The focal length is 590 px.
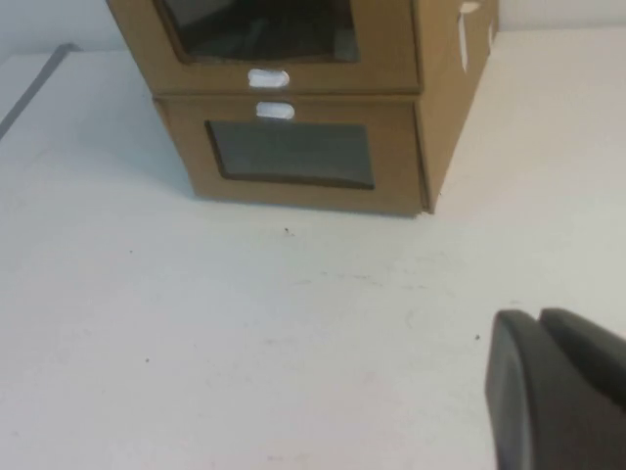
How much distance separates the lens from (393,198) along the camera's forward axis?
55.7cm

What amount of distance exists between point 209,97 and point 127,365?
25.7 centimetres

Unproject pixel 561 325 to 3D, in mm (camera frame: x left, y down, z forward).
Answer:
(-45, 15, 104)

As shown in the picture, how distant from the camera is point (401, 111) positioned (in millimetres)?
480

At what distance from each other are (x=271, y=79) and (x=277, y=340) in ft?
0.737

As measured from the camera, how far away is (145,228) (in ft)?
2.196

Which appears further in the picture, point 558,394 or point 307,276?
point 307,276

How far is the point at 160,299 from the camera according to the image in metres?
0.588

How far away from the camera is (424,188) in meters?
0.549

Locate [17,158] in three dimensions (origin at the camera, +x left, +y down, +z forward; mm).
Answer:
(411, -120, 852)

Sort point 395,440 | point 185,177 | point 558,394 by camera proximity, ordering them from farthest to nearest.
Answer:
point 185,177, point 395,440, point 558,394

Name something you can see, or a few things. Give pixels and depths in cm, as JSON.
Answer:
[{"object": "shoe box", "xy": [283, 40], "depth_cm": 48.1}]

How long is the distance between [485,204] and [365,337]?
0.595ft

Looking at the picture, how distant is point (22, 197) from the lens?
2.554 ft

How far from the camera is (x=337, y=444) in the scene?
1.444ft

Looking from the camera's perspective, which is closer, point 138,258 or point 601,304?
point 601,304

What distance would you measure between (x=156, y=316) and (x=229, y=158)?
6.94 inches

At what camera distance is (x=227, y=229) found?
0.632m
